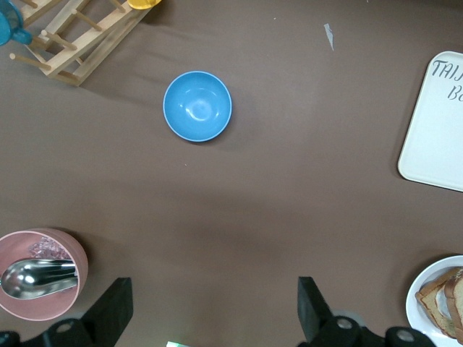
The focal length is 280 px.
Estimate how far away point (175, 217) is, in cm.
63.0
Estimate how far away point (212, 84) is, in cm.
55.6
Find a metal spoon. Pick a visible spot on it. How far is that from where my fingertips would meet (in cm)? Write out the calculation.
Where the fingertips would meet: at (216, 282), depth: about 16.4 cm
Metal spoon: at (40, 275), depth: about 59.6 cm
Forward = object depth - fingertip depth = 59.6 - 16.4 = 43.2 cm
Right of the fingertips: about -40.4 cm
Down from the fingertips: about 15.1 cm
Straight-line distance = sqrt(forward^2 + right^2 + down^2) = sqrt(43.2^2 + (-40.4)^2 + 15.1^2) = 61.0 cm
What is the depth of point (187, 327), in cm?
66.9
